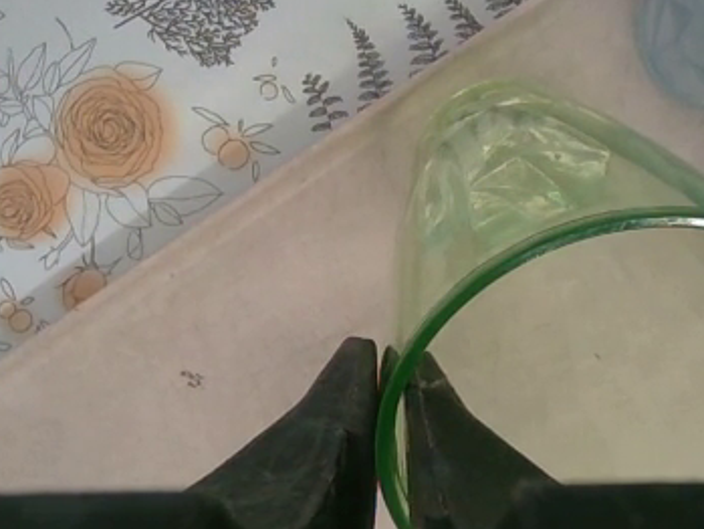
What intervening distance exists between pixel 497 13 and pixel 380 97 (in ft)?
0.16

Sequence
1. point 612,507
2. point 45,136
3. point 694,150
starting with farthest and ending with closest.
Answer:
point 45,136 > point 694,150 > point 612,507

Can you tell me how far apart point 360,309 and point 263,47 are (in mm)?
94

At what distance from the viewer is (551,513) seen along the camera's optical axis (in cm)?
3.3

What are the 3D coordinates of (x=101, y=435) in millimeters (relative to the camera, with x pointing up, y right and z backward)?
(-61, -89, -284)

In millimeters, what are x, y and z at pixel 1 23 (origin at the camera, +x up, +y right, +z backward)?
(82, -119, -272)

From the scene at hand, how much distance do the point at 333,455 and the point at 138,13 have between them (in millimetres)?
218

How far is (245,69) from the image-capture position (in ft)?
0.88

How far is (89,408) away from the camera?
0.28 meters

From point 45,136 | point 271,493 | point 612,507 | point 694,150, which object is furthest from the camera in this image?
point 45,136

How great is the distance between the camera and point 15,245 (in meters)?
0.28

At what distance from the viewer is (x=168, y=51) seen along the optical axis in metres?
0.27

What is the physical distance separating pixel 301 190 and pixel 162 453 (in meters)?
0.11

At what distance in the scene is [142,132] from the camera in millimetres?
273

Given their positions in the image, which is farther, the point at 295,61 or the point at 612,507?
the point at 295,61

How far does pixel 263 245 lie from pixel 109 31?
0.292 feet

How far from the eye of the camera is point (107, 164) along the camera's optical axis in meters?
0.28

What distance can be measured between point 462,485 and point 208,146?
0.21 metres

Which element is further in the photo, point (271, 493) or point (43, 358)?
point (43, 358)

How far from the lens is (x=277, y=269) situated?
0.894 feet

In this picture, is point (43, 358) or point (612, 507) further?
point (43, 358)

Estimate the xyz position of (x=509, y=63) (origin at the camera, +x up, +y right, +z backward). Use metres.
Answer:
(0.065, 0.052, -0.255)

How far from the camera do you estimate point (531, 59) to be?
0.834 ft
